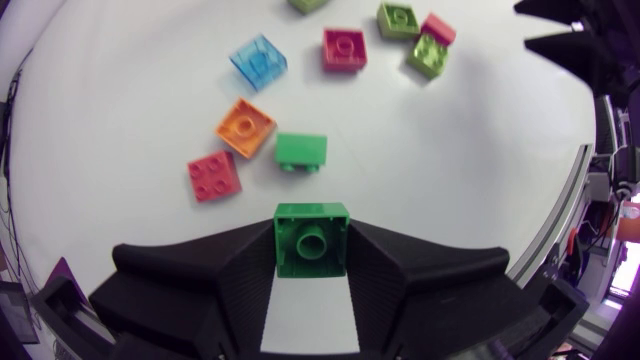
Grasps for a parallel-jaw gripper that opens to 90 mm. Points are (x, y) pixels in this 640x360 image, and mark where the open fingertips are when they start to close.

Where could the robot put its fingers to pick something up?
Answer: [[307, 54], [373, 57]]

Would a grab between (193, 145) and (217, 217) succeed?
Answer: Yes

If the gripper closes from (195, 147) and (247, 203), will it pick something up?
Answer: Yes

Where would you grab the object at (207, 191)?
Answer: [[204, 150], [228, 205]]

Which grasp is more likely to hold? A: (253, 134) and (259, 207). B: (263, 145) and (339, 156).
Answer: B

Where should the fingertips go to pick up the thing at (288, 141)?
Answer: [[297, 185], [304, 123]]

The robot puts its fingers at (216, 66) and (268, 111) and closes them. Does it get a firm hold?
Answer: No

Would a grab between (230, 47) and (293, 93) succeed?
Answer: Yes

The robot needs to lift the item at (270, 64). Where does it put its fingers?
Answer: [[233, 88], [286, 48]]

